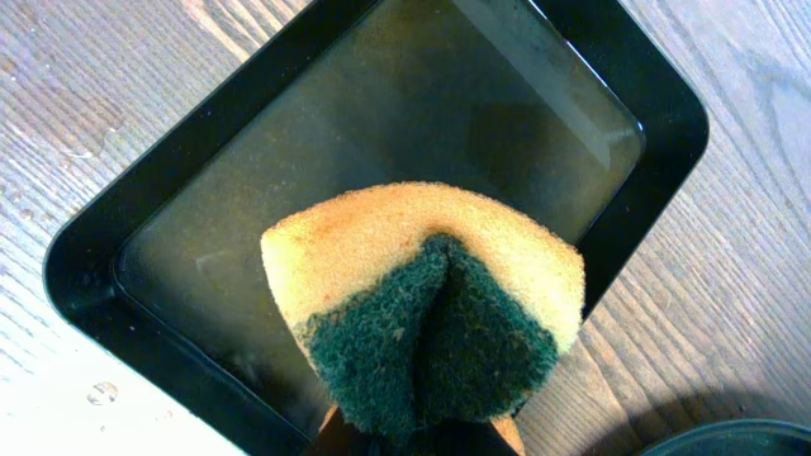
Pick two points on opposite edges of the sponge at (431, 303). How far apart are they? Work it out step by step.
True size ≈ 4.7 cm
Edge pixels: (292, 332), (581, 272)
Apparent size = √((581 − 292)² + (332 − 272)²) = 295 px
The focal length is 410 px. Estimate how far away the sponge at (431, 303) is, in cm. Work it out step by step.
Distance from the camera = focal length × true size ÷ apparent size = 410 × 4.7 ÷ 295 = 6.5 cm
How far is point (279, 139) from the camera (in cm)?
20.0
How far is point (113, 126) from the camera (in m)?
0.184
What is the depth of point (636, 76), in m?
0.230
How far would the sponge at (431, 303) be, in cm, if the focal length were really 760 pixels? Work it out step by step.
Distance from the camera = focal length × true size ÷ apparent size = 760 × 4.7 ÷ 295 = 12.1 cm
